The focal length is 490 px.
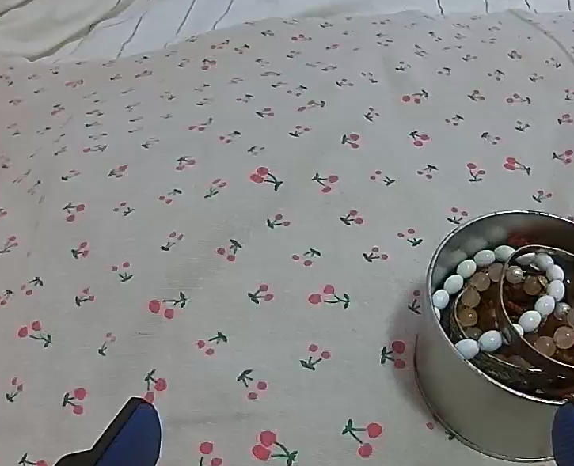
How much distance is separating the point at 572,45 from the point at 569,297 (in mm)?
289

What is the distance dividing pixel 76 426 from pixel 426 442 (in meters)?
0.158

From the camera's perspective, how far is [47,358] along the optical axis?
0.733ft

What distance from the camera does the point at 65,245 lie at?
0.873 feet

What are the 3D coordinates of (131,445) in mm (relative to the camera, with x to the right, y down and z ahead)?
(-33, 42, 89)

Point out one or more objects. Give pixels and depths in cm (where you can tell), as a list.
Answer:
- round silver tin [487, 412]: 15.3 cm
- cherry-print cloth [118, 267]: 25.4 cm
- white bead bracelet [482, 297]

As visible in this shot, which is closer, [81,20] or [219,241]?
[219,241]

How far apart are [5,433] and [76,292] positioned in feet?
0.279

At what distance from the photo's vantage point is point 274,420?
0.623 feet

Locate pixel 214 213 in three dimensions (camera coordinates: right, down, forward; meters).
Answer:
(-0.040, -0.011, 0.271)

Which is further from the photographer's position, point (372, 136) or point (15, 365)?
point (372, 136)

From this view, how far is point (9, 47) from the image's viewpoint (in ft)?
1.627

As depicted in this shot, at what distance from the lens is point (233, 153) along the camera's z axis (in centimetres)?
30.6

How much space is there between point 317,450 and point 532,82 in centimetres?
31.6

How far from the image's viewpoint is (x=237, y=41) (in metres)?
0.443

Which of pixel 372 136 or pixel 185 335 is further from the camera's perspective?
pixel 372 136

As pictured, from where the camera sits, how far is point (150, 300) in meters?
0.239

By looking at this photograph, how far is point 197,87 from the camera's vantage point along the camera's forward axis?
0.398 metres
